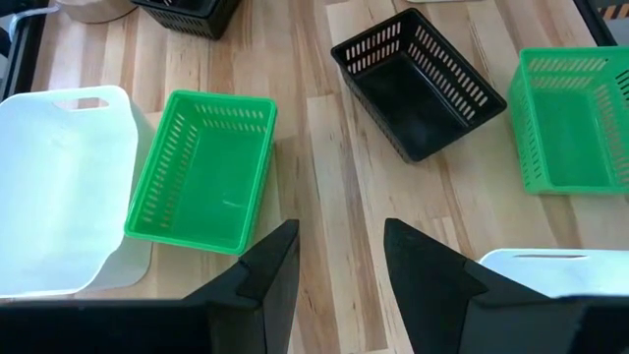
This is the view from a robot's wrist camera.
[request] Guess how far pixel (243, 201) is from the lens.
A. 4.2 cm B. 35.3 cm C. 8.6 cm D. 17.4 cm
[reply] B
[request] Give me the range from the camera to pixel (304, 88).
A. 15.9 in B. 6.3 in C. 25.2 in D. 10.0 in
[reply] A
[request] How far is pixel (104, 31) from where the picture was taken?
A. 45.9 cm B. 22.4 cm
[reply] A
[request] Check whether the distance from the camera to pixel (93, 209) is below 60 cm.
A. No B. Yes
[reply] B
